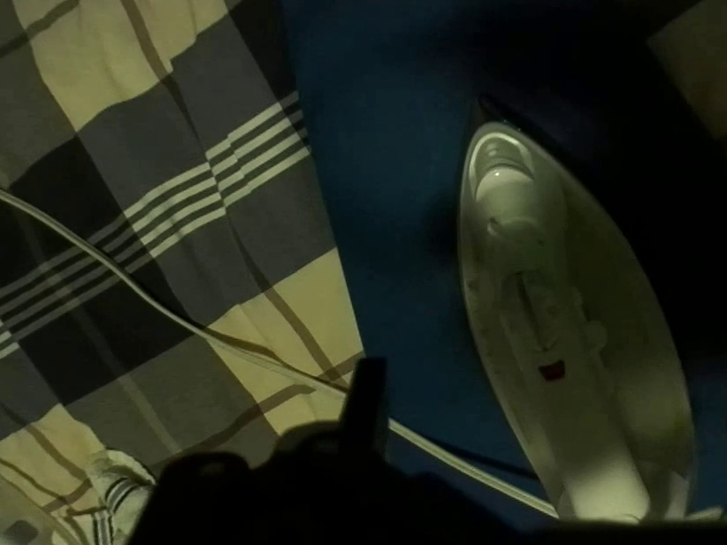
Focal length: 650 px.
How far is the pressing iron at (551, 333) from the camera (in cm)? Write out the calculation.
True size: about 10.6 cm
Endpoints: (482, 362), (654, 293)
Size in pixels = sqrt((654 - 482)^2 + (362 - 293)^2) = 185 px
Depth = focal length * true size / size in pixels = 650 * 10.6 / 185 = 37.2 cm
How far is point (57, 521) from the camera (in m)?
0.601
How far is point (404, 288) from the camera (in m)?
0.432
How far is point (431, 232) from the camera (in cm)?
41.6
